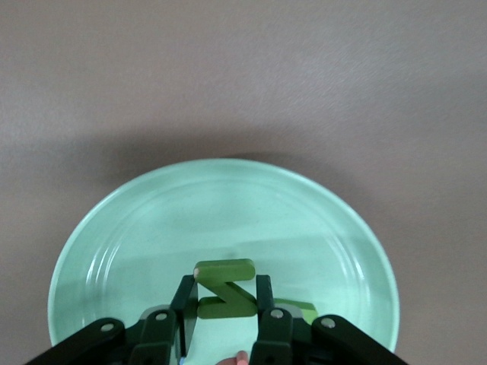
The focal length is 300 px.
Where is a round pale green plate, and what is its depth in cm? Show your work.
Position in the image: (186, 213)
Edges: (62, 250), (386, 255)
Size in pixels = √((386 − 62)² + (255 − 250)²) = 324 px
True size ≈ 17.2 cm
Depth = focal length × true size / size in pixels = 300 × 17.2 / 324 = 15.9 cm
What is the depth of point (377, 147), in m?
0.170
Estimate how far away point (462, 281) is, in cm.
18.6
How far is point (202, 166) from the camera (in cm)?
14.9
